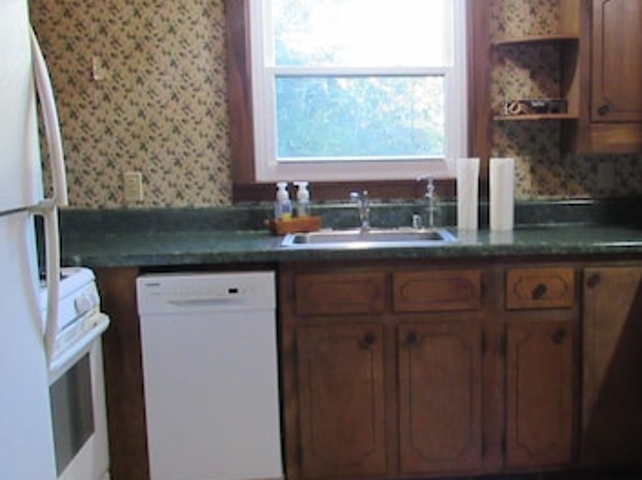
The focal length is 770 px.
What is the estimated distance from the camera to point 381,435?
276 centimetres

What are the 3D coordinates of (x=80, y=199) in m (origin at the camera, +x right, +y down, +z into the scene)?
(-0.96, -0.17, 3.27)

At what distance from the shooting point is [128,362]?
2.74 m

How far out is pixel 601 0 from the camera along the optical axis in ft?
9.40

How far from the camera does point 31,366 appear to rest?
1711 mm

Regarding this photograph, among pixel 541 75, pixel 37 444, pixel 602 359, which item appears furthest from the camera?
pixel 541 75

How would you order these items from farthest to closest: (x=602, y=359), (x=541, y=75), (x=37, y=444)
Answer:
(x=541, y=75) > (x=602, y=359) > (x=37, y=444)

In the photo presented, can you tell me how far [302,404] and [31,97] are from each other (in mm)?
1485

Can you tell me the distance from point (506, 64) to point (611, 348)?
1.27 m

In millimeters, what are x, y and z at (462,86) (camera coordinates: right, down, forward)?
(601, -651, 3196)

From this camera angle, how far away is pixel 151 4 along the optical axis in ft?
10.4

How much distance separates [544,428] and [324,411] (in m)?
0.81

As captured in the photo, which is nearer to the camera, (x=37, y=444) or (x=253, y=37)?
(x=37, y=444)

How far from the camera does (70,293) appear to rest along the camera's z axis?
2.29 meters

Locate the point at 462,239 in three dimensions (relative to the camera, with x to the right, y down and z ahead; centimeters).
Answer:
(53, 0, 284)

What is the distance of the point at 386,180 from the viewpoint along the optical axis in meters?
3.24

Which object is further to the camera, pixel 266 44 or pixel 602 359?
pixel 266 44

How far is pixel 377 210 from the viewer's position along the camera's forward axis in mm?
3235

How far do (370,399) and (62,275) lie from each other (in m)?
1.10

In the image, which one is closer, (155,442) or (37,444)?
(37,444)

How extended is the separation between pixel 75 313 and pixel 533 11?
2.16 m

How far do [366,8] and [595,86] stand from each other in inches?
39.5

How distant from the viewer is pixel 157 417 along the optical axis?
2.75 m
